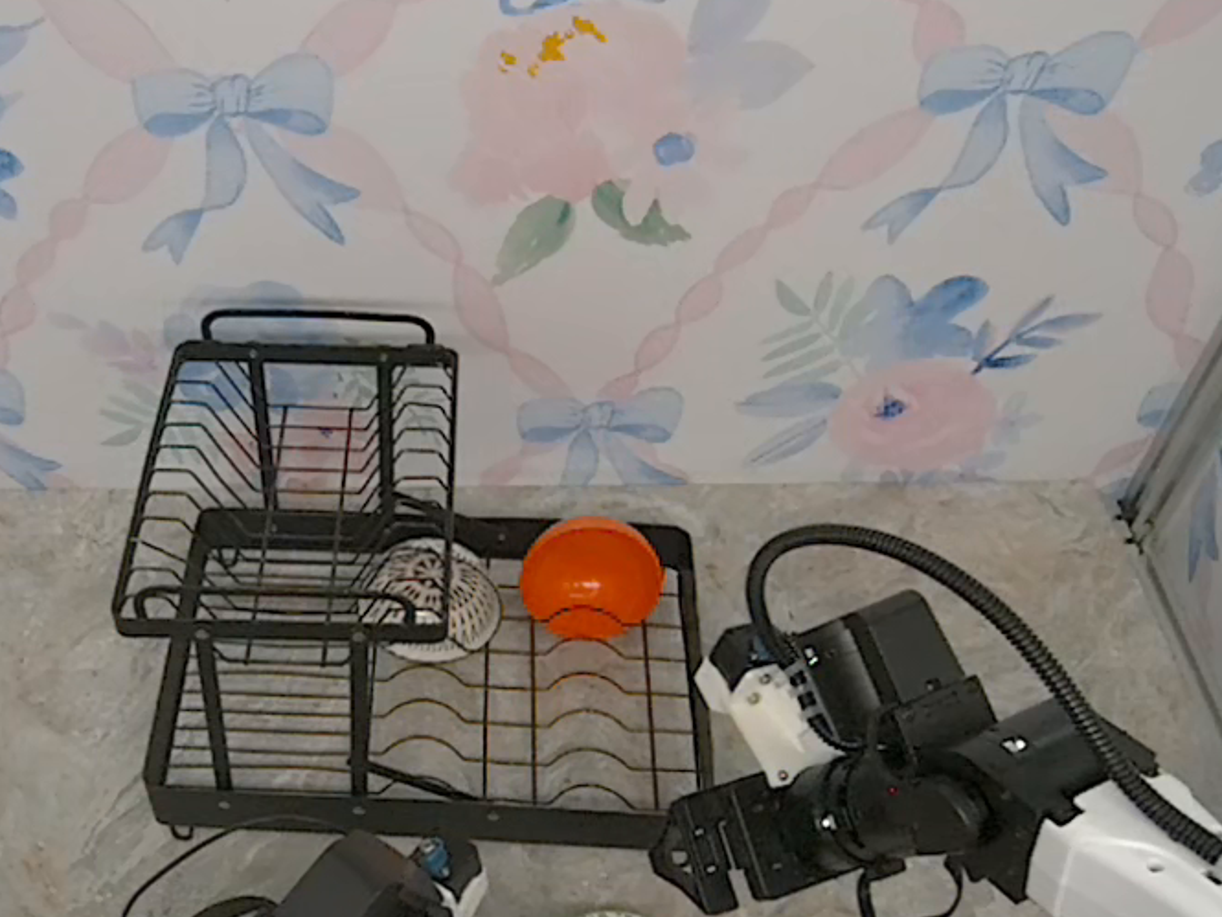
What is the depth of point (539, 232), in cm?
106.8
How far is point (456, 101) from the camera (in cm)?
98.3
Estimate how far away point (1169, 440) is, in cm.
119.6
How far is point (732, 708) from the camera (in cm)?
77.3
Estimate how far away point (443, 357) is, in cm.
98.0
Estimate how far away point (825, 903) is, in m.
0.98
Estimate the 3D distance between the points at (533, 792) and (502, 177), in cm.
46.1
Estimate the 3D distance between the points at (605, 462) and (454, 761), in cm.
35.2
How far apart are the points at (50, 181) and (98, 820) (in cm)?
48.0
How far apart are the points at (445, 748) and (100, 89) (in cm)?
53.8
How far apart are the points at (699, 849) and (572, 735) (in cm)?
33.2
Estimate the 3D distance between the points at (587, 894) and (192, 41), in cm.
66.0
